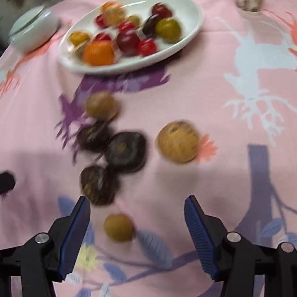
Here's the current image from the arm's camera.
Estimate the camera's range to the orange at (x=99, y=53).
238 millimeters

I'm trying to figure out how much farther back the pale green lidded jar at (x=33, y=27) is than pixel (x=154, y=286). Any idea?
182 millimeters

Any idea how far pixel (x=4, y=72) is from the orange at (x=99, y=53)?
349 millimeters

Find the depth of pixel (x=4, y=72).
380 millimeters

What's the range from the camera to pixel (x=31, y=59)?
363 millimeters

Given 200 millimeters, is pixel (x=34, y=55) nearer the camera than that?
no

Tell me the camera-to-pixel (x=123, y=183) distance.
201 millimeters

